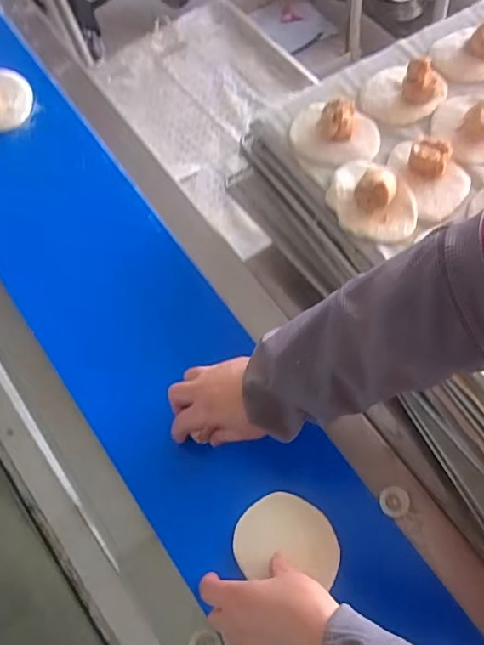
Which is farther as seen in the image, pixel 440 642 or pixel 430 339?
pixel 440 642

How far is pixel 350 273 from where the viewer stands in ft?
1.818

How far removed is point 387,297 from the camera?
0.344 meters

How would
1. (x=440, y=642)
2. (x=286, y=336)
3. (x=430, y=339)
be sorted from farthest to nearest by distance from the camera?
(x=440, y=642) → (x=286, y=336) → (x=430, y=339)

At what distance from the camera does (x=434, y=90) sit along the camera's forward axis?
60.5 cm

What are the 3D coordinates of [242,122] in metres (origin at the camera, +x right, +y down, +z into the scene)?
(0.016, -0.343, 1.028)

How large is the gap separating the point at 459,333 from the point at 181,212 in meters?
0.458

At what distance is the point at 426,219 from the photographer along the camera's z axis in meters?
0.543

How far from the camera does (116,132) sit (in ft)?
2.592

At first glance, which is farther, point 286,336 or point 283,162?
point 283,162

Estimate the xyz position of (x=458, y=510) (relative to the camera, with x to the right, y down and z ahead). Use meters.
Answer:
(0.231, 0.201, 0.489)

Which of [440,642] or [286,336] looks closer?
[286,336]

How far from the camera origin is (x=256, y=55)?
106.9 cm

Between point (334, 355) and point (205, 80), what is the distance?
0.857 metres

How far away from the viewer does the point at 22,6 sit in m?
0.958

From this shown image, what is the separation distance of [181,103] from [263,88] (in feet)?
0.502

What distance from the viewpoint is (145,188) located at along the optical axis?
28.31 inches

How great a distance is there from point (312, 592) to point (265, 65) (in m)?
0.950

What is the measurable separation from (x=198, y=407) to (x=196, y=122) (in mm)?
697

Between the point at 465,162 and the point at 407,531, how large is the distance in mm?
402

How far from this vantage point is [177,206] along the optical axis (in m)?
0.707

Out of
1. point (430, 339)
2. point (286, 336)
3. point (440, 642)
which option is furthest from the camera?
point (440, 642)

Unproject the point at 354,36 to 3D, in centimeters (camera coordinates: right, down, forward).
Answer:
(39.2, -89.8, 184.3)
